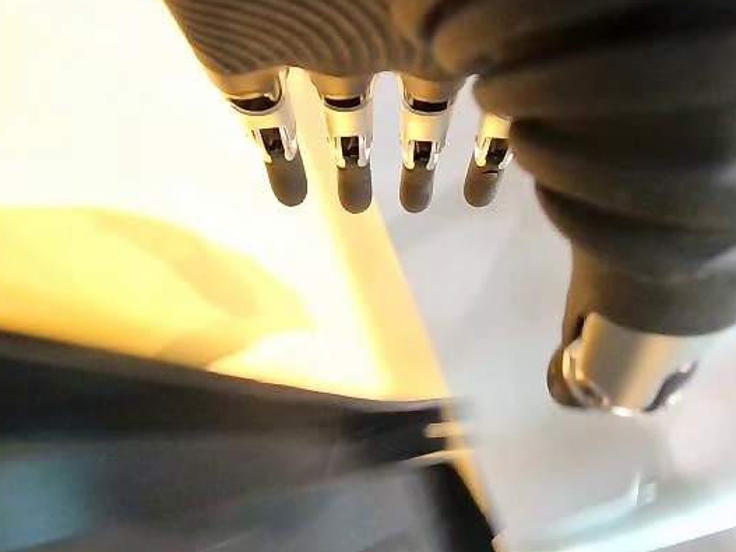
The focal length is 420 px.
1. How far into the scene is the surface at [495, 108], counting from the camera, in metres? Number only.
0.060
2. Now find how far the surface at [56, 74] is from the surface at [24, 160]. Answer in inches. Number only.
1.5
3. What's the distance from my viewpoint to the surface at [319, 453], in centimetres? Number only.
18.4
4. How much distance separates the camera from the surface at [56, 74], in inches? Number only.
5.5
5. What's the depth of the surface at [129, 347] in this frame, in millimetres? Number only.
126
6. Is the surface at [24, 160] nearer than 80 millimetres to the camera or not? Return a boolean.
False
